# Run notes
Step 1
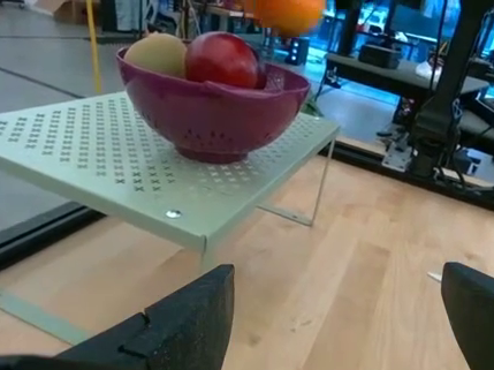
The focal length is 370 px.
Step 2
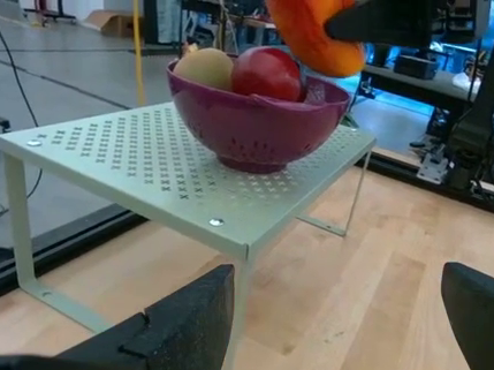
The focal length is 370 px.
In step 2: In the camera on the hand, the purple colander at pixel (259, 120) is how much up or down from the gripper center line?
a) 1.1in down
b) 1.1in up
b)
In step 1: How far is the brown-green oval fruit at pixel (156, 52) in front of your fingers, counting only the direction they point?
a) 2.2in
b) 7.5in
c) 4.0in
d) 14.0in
b)
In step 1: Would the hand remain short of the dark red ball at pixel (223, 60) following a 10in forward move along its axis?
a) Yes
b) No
b)
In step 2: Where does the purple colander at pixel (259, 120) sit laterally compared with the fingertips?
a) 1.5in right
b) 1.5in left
b)
